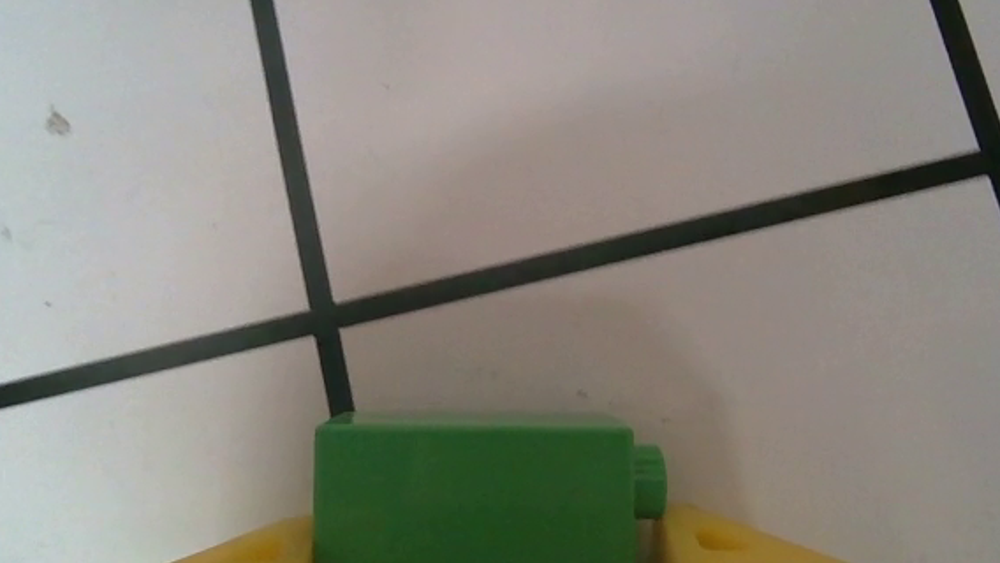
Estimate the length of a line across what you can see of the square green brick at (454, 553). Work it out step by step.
Real size ≈ 3.7 cm
Edge pixels: (315, 551), (635, 557)
Size in the image = √((635 - 315)² + (557 - 551)²) = 320 px
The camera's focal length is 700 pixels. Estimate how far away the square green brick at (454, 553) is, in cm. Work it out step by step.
Distance from the camera = focal length · real size / size in the image = 700 · 3.7 / 320 = 8.1 cm
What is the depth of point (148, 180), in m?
0.110
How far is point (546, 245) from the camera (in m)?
0.103
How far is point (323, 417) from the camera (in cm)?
10.3
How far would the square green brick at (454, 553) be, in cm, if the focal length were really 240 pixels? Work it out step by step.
Distance from the camera = focal length · real size / size in the image = 240 · 3.7 / 320 = 2.8 cm
